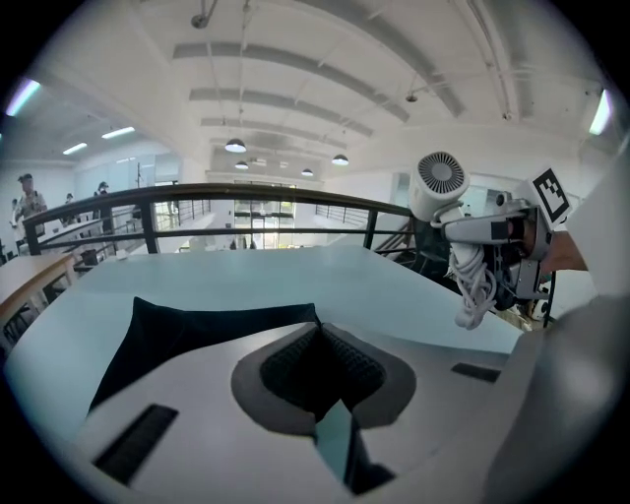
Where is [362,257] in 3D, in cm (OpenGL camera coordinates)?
(20.4, -3.4, -67.1)

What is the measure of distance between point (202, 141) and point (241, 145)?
356.3cm

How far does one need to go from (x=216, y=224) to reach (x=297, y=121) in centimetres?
639.3

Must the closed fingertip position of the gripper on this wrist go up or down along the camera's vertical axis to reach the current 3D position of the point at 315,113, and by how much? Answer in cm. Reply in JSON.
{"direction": "up", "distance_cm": 421.4}

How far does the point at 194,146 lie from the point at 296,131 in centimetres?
405.4

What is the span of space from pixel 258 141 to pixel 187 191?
22.174 feet

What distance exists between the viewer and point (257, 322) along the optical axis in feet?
0.787

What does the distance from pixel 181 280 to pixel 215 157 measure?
7.985 meters

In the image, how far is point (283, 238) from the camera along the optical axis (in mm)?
8864

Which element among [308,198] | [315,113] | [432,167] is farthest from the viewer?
[315,113]

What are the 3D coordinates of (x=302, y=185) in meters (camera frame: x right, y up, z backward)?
(-0.841, 3.412, -7.476)

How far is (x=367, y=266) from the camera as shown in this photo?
573 millimetres

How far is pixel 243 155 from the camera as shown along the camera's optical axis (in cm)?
580.9

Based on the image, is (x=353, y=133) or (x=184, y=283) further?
(x=353, y=133)

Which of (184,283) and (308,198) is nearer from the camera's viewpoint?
(184,283)

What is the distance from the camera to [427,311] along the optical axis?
0.312 metres

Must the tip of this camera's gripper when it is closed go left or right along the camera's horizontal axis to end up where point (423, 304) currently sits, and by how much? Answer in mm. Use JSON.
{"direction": "right", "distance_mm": 276}

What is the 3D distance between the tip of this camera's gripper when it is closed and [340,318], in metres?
0.203

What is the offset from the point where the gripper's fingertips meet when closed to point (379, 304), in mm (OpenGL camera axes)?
(142, -82, -231)

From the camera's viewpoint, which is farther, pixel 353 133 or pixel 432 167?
pixel 353 133

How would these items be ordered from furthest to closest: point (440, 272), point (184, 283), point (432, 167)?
1. point (440, 272)
2. point (184, 283)
3. point (432, 167)

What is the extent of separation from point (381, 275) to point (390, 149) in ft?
18.067

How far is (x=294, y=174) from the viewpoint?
23.140 ft

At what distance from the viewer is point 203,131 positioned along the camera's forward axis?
3894 millimetres

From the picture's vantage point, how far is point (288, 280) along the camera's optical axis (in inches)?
16.55

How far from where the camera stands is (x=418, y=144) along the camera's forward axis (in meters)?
3.334

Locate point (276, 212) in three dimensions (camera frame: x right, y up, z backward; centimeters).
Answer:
(-246.0, 220.0, -830.2)
